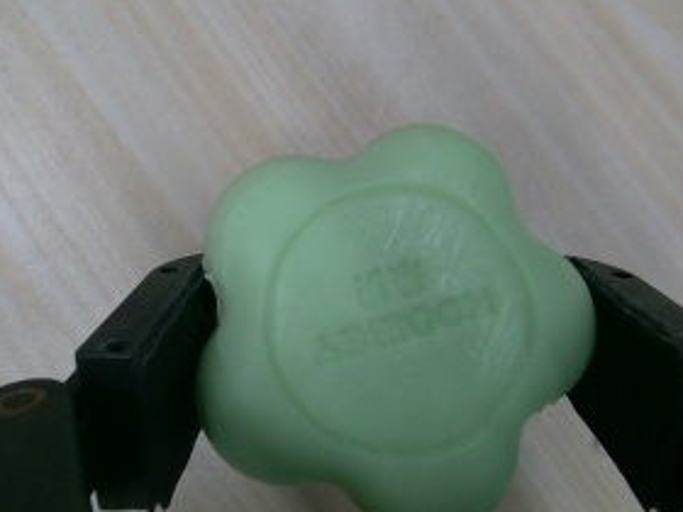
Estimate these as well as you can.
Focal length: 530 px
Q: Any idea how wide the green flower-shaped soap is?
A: 5.7 centimetres
